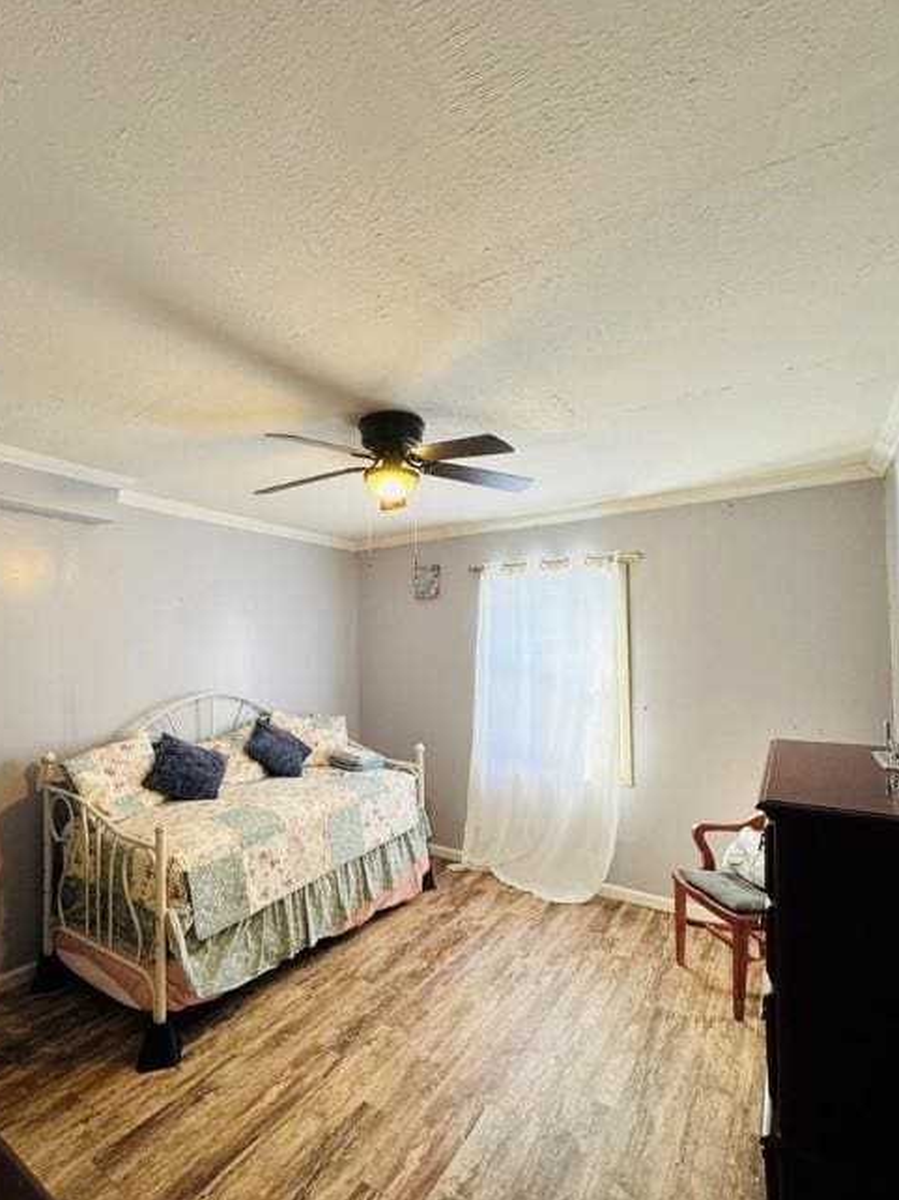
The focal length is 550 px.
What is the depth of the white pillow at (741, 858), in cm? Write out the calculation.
Edge pixels: (748, 827), (748, 883)
True size ≈ 26.6 cm
Size in the image = 883 - 827 = 56 px
Distance from the camera = focal length × true size / size in the image = 550 × 26.6 / 56 = 261.2 cm
